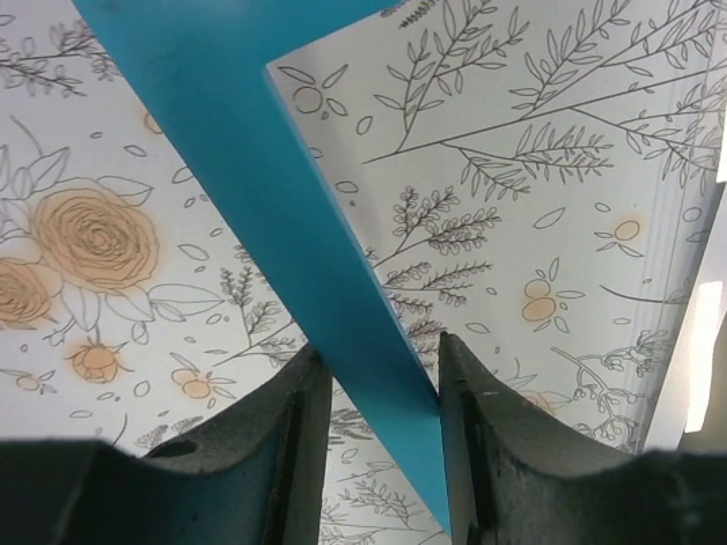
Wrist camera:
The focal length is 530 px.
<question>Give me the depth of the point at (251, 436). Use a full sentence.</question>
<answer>The point at (251, 436) appears at a camera distance of 79 mm.</answer>
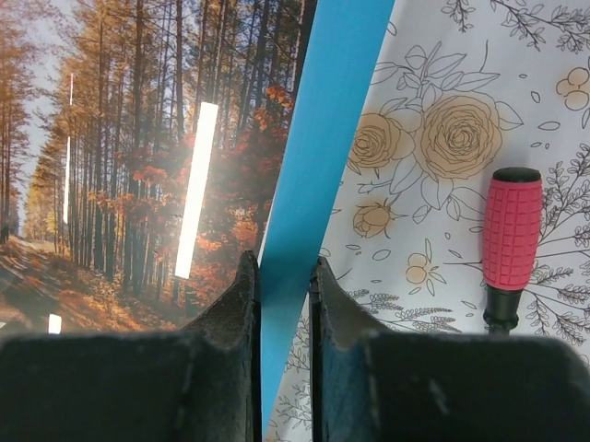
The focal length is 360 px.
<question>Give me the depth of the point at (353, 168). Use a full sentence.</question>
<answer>The point at (353, 168) appears at a camera distance of 179 mm.</answer>
